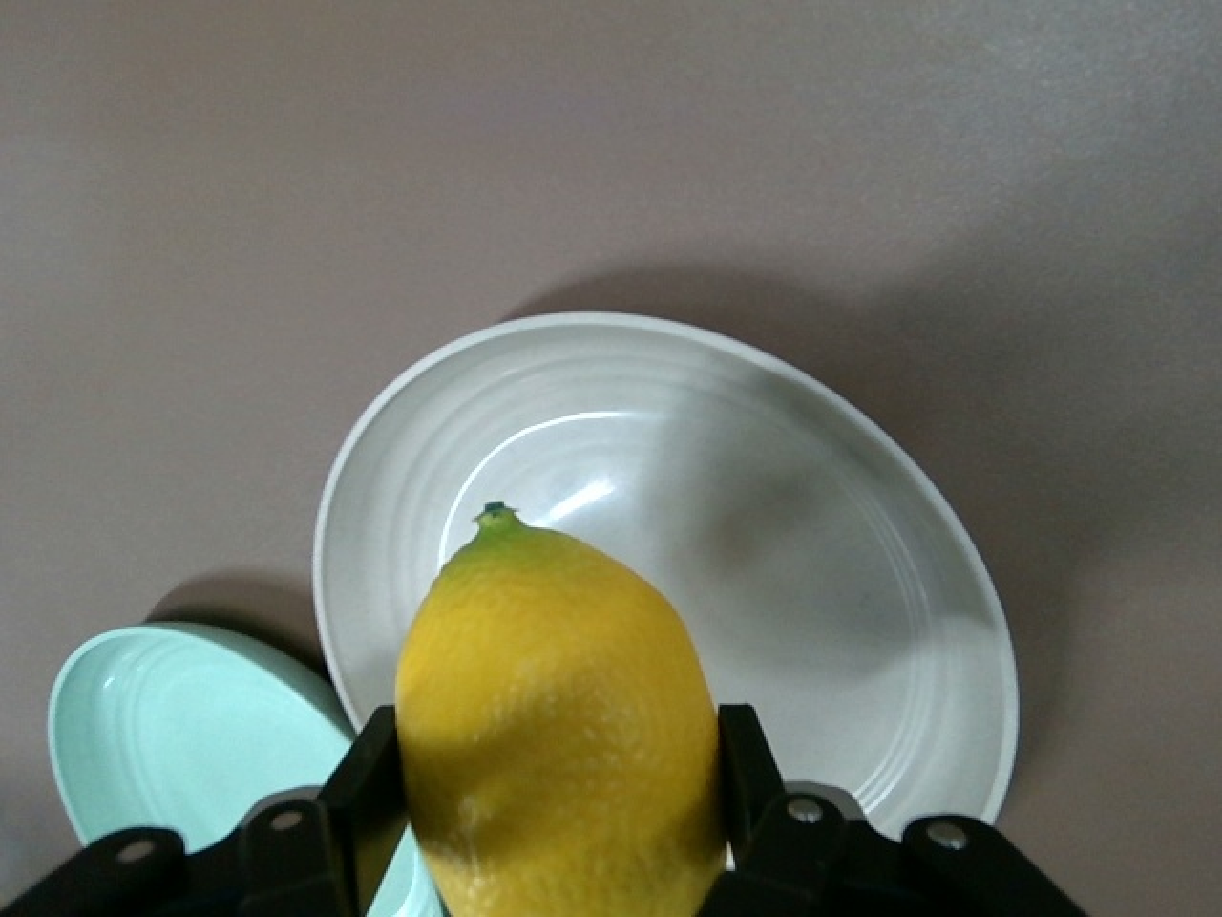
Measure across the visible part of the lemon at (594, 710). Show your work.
Real size ≈ 5.9 cm
Edge pixels: (396, 710), (715, 710)
Size in pixels = 715 - 396 = 319 px
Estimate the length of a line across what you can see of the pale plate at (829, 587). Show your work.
Real size ≈ 17.9 cm
Edge pixels: (327, 483), (1005, 625)
Size in pixels = √((1005 - 327)² + (625 - 483)²) = 693 px
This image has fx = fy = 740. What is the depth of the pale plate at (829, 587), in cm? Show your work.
Distance from the camera = focal length × real size / size in pixels = 740 × 17.9 / 693 = 19.1 cm
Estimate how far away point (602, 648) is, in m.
0.132
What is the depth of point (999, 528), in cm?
17.9
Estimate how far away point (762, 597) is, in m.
0.196
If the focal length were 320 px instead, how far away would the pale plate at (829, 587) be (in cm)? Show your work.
Distance from the camera = focal length × real size / size in pixels = 320 × 17.9 / 693 = 8.3 cm
